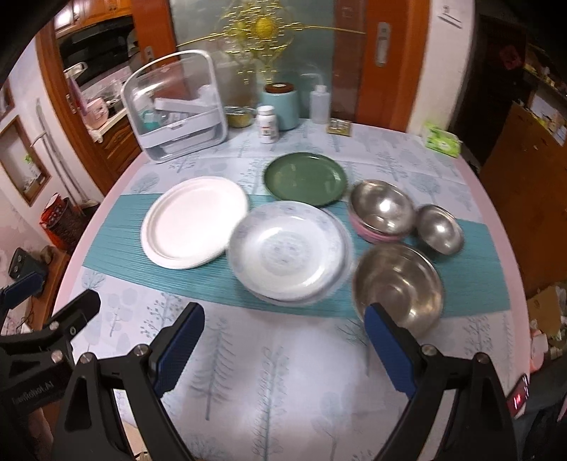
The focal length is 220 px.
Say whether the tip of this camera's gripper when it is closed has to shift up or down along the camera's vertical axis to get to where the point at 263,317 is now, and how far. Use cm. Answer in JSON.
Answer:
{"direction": "down", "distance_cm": 7.0}

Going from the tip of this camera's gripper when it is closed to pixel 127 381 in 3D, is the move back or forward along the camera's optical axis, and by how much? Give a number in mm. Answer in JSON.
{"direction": "back", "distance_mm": 79}

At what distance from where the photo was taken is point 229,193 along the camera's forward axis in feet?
1.443

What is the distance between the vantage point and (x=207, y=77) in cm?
41.6

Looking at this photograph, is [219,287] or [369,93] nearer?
[219,287]

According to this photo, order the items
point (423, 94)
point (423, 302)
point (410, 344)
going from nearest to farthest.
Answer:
point (410, 344) → point (423, 302) → point (423, 94)

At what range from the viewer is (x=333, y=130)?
57.6 cm

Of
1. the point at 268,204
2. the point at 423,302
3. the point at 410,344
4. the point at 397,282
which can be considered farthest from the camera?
the point at 268,204

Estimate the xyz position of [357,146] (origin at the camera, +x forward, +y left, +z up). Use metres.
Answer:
(0.534, -0.202, 0.270)

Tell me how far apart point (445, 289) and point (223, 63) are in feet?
2.925

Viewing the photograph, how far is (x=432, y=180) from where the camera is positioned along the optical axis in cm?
46.1

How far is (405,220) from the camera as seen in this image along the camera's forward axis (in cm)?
31.8

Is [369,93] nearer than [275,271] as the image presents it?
No

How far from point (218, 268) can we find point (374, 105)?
68.6 centimetres

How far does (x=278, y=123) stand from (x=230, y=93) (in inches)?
10.90

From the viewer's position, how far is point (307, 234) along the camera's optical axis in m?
0.377

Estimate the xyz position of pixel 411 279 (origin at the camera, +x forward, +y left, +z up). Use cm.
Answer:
(30.1, -20.4, -5.7)

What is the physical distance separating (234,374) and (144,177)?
1.838 ft

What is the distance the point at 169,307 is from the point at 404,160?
0.653 metres

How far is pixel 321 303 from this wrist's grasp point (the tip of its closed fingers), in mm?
197

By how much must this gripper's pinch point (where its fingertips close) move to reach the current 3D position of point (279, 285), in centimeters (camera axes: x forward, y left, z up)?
(20.0, 0.8, -2.8)

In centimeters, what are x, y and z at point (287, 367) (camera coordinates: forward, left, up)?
(26.2, -0.5, -16.8)

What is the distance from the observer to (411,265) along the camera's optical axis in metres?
0.300

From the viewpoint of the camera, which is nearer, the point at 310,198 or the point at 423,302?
the point at 423,302

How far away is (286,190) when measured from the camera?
43.4 cm

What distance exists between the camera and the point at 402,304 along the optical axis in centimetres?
29.8

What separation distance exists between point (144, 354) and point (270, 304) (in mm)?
255
